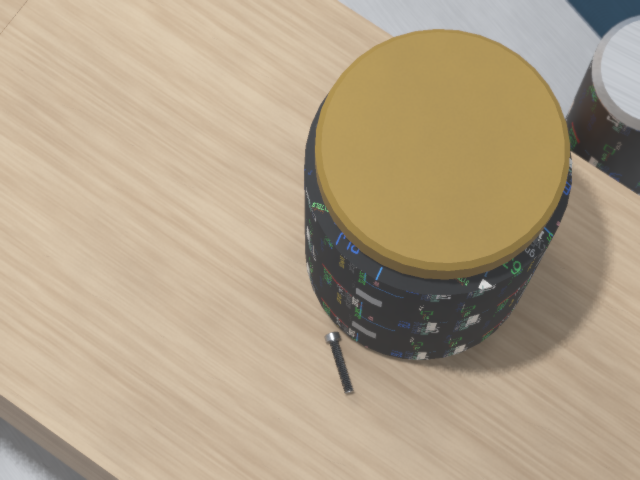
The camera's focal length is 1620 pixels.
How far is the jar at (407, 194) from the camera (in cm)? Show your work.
Actual size ~ 8.7 cm
Opposite edges: (304, 194), (569, 194)
Apparent size = 569 - 304 = 265 px
Depth = focal length * actual size / apparent size = 1620 * 8.7 / 265 = 53.2 cm
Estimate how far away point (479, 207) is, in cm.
51.0
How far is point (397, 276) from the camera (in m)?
0.522
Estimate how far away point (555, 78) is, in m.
0.968
